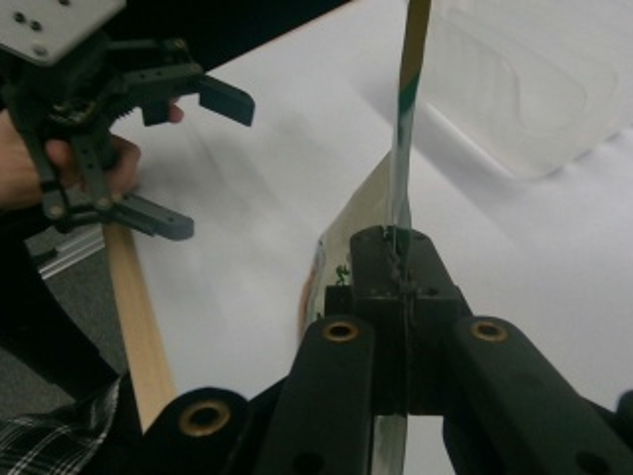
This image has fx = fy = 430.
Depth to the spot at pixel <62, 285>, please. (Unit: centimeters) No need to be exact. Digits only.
129

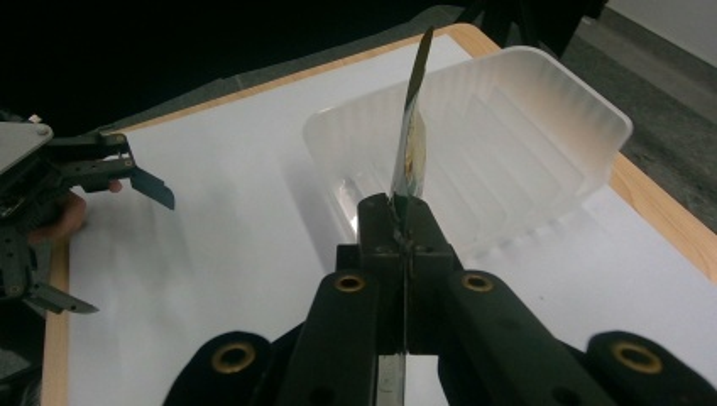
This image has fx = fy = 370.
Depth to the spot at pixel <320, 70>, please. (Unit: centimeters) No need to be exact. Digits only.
51

